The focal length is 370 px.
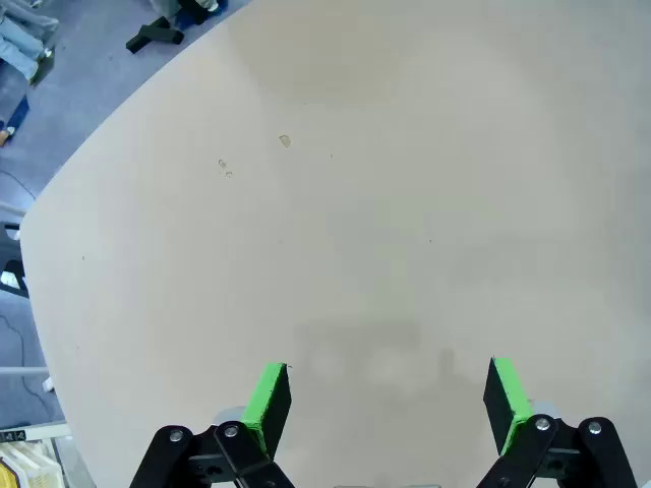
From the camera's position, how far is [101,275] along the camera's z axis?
1.037 feet

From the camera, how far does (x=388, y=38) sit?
0.887 ft

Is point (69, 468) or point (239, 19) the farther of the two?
point (69, 468)

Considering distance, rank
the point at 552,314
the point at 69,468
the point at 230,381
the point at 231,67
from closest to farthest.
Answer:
the point at 552,314
the point at 230,381
the point at 231,67
the point at 69,468

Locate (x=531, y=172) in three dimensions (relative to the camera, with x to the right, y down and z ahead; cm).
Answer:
(14.1, -5.3, 22.3)

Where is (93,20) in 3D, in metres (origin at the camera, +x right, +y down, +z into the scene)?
(-1.647, -1.620, 1.875)

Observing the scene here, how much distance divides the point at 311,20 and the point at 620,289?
33.6 centimetres

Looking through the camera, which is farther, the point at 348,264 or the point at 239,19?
the point at 239,19

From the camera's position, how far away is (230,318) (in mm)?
267

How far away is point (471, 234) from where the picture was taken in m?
0.228

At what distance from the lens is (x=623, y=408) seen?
175 millimetres

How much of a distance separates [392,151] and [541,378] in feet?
0.610

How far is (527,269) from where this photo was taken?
0.214m

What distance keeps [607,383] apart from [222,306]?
0.285 meters

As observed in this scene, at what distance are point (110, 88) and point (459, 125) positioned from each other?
200.2 cm

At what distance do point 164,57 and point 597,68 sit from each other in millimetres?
1839

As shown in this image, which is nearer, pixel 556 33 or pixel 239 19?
pixel 556 33

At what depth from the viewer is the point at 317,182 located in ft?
0.870

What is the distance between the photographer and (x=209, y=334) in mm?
270

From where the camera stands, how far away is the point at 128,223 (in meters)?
0.315

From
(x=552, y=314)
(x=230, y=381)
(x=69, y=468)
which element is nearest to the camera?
(x=552, y=314)

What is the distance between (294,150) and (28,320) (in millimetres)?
2127

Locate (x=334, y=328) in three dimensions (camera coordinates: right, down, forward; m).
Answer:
(0.006, 0.053, 0.244)
